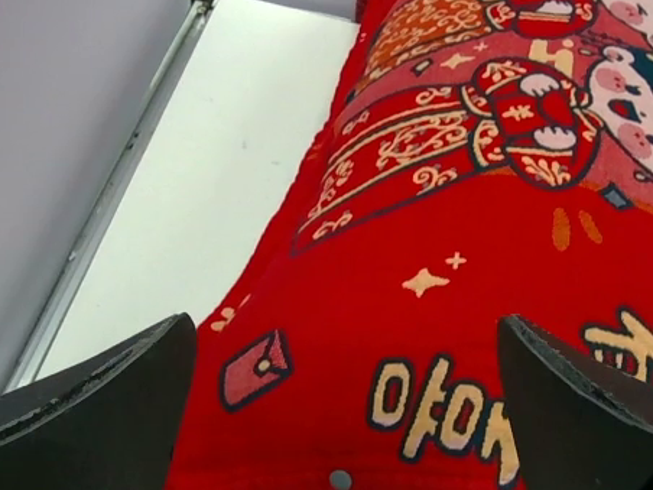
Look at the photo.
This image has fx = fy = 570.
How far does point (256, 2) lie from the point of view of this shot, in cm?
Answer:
75.3 centimetres
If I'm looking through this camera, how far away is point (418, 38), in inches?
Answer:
19.3 inches
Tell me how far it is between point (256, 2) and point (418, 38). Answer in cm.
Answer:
34.2 centimetres
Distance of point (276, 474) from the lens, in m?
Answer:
0.341 metres
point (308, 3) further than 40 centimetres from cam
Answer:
Yes
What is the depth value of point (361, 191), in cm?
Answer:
40.0 centimetres
